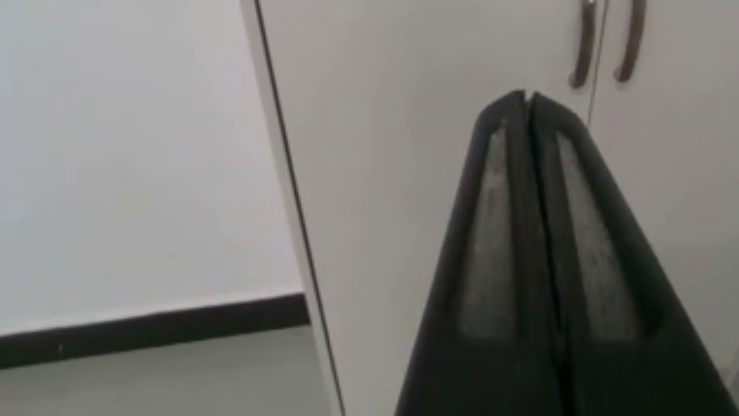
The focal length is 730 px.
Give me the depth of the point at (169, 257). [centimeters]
117.4
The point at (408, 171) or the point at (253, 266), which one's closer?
point at (408, 171)
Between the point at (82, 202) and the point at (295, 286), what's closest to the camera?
point at (82, 202)
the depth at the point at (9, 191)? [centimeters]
104.6
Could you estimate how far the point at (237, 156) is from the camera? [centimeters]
103.9
